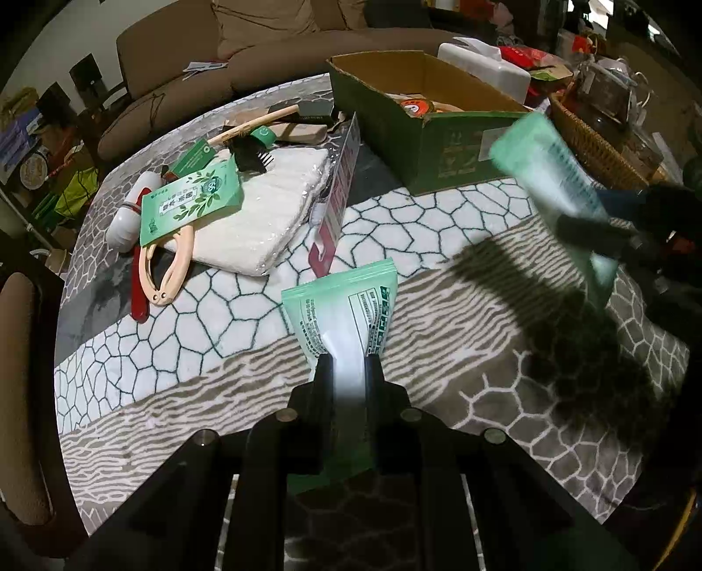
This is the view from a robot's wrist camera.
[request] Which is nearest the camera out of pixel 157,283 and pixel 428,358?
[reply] Of pixel 157,283 and pixel 428,358, the lower depth value goes to pixel 428,358.
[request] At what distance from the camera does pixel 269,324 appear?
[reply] Pixel 269,324 is at a depth of 19.6 centimetres.
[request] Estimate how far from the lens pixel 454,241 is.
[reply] Pixel 454,241 sits 22.1 centimetres from the camera.
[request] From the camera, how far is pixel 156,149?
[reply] The distance from the camera to pixel 156,149 is 37.5 centimetres.
